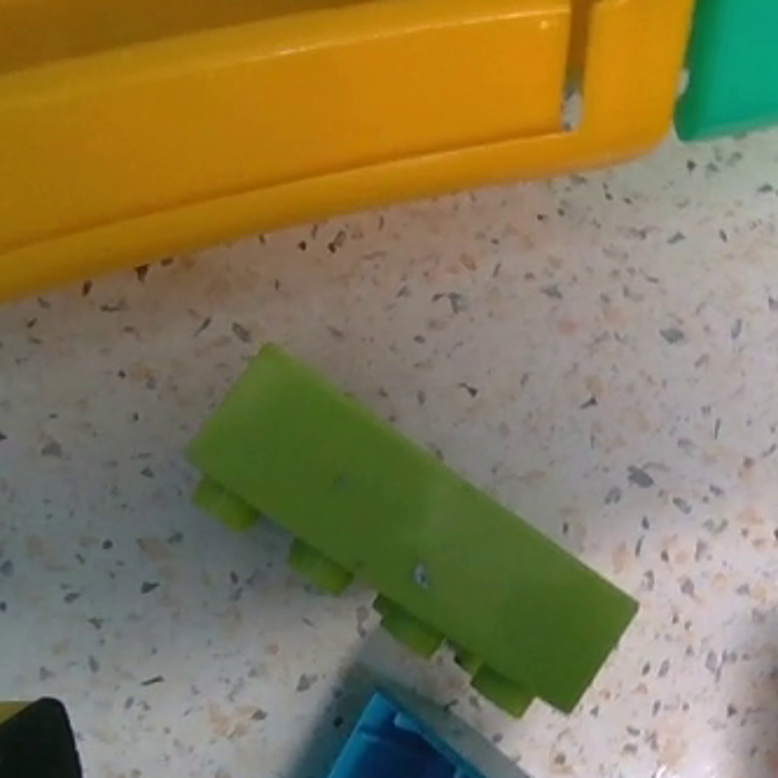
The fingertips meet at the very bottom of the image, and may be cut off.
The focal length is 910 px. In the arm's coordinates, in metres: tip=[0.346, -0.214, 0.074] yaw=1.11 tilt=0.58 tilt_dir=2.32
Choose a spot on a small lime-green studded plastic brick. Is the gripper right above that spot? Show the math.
Small lime-green studded plastic brick: pixel (412, 561)
Spot straight below the gripper: (418, 645)
Offset right in the image: about -0.005 m
Offset up in the image: about 0.017 m
Image right, in the arm's axes = (cos(yaw), sin(yaw)) = (cos(1.11), sin(1.11)) = (0.445, 0.896)
Image up, in the arm's axes = (-sin(yaw), cos(yaw)) = (-0.896, 0.445)
Move = offset right * image right + offset up * image up = -0.005 * (0.445, 0.896) + 0.017 * (-0.896, 0.445) = (-0.017, 0.003) m
Target = tip + move = (0.346, -0.214) + (-0.017, 0.003) = (0.329, -0.211) m
Length of the move = sqrt((-0.017)^2 + 0.003^2) = 0.017 m
Lined up (within 0.02 m)? 0.017 < 0.02, so yes
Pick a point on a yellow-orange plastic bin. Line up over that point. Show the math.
Yellow-orange plastic bin: pixel (206, 117)
Spot straight below the gripper: (418, 645)
Offset right in the image: about -0.032 m
Offset up in the image: about 0.072 m
Image right, in the arm's axes = (cos(yaw), sin(yaw)) = (cos(1.11), sin(1.11)) = (0.445, 0.896)
Image up, in the arm's axes = (-sin(yaw), cos(yaw)) = (-0.896, 0.445)
Move = offset right * image right + offset up * image up = -0.032 * (0.445, 0.896) + 0.072 * (-0.896, 0.445) = (-0.079, 0.003) m
Target = tip + move = (0.346, -0.214) + (-0.079, 0.003) = (0.267, -0.211) m
Length of the move = sqrt((-0.079)^2 + 0.003^2) = 0.079 m
Lined up before the move (within 0.02 m)? 0.079 >= 0.02, so no
